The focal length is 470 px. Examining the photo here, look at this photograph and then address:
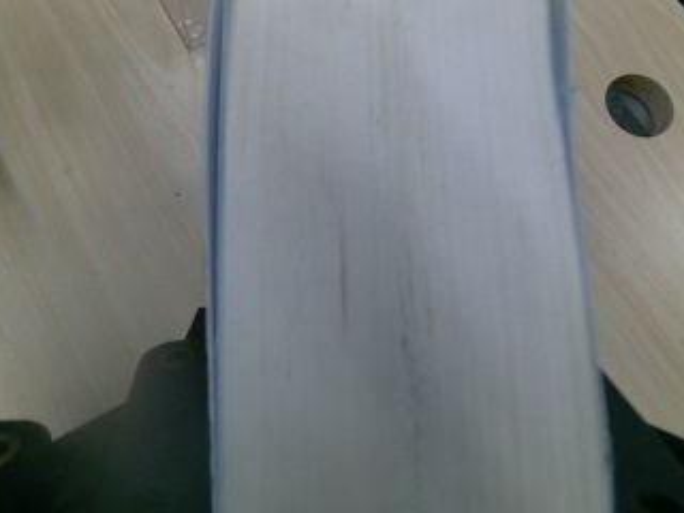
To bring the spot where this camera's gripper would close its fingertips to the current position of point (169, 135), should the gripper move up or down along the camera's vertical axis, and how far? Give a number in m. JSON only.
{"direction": "up", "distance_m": 0.084}

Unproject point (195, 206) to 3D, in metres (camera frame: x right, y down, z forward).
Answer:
(-0.091, -0.031, 0.283)

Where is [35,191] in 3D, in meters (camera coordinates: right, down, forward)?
(-0.189, -0.040, 0.269)

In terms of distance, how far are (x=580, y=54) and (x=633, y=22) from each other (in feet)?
0.18

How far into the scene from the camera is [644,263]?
0.32 metres

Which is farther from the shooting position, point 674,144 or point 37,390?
point 674,144

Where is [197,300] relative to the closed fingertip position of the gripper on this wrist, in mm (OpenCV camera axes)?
(-84, 20, 158)

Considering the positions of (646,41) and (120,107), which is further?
(646,41)

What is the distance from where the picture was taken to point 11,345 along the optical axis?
0.25m

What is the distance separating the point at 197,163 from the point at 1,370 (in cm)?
16.6

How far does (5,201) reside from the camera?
10.42 inches

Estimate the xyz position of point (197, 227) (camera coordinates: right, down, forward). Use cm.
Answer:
(-8.9, -1.8, 28.0)

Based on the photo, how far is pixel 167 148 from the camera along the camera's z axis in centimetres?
28.8

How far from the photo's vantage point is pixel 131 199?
277mm

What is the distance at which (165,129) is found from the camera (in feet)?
0.95

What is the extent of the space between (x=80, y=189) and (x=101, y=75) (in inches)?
3.15

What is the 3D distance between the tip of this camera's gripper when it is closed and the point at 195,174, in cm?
20.5

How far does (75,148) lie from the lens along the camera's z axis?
0.28m

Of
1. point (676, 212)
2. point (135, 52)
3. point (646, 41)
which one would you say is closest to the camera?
point (135, 52)

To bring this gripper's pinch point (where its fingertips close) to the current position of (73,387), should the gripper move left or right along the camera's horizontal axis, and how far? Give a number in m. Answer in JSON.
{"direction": "left", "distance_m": 0.150}

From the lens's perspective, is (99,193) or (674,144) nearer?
(99,193)

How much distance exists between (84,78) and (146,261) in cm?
13.3

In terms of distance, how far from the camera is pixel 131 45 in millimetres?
300

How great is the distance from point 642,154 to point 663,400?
16.4cm

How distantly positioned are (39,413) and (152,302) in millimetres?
86

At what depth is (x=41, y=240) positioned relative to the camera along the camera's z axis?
0.26m

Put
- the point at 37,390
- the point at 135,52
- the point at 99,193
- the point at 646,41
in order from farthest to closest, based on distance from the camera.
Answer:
1. the point at 646,41
2. the point at 135,52
3. the point at 99,193
4. the point at 37,390
